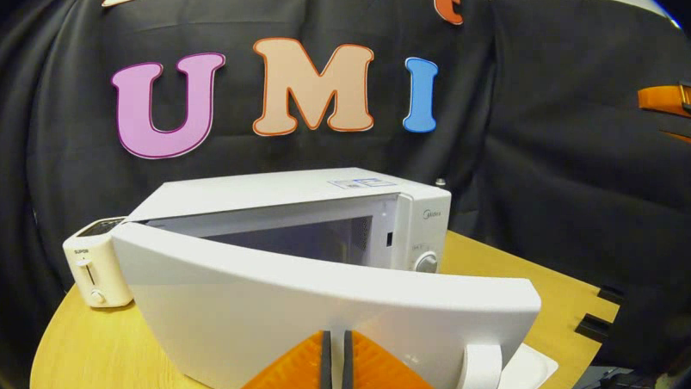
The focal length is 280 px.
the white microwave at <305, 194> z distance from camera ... 322 mm
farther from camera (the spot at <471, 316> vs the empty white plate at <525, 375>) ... The empty white plate at <525, 375>
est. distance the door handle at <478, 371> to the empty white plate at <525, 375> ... 253 mm
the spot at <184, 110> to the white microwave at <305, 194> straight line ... 473 mm
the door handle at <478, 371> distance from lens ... 104 mm
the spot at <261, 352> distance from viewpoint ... 161 mm
